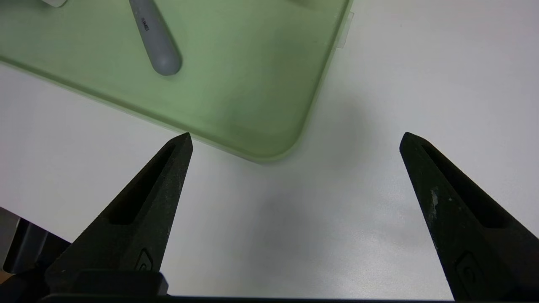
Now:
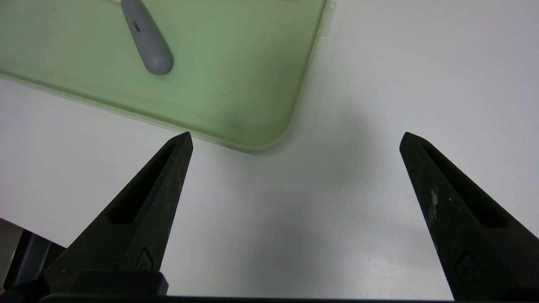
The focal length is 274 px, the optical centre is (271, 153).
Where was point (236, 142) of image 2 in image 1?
[243, 150]
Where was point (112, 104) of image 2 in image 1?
[116, 102]
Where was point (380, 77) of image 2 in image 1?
[394, 95]
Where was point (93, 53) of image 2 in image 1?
[98, 45]
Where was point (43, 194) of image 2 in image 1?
[44, 188]
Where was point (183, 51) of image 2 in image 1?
[192, 51]
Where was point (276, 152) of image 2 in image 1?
[283, 163]
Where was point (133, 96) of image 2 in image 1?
[139, 94]
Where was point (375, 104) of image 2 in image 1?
[386, 122]
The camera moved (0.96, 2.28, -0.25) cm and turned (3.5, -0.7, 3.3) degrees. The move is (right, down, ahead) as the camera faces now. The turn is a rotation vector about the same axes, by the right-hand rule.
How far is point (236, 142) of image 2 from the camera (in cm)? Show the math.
Match in image 1: (243, 150)
Lens distortion: small
Corrected for the turn = (243, 150) rotated by (-3.5, 0.7, -3.3) degrees = (247, 168)
Shift in y = 168 - 142 = 26 px
Pixels from centre = 168 - 153 = 15 px
Depth = (focal length * move down - pixels from centre * move ahead) / shift = (274 * 2.28 - 15 * (-0.25)) / 26 = (624.72 - (-3.75)) / 26 = 628.47 / 26 = 24.2 cm
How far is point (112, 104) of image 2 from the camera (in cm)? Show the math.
Match in image 1: (116, 102)
Lens distortion: small
Corrected for the turn = (116, 102) rotated by (-3.5, 0.7, -3.3) degrees = (120, 128)
Shift in y = 128 - 104 = 24 px
Pixels from centre = 128 - 153 = -25 px
Depth = (focal length * move down - pixels from centre * move ahead) / shift = (274 * 2.28 - (-25) * (-0.25)) / 24 = (624.72 - 6.25) / 24 = 618.47 / 24 = 25.8 cm
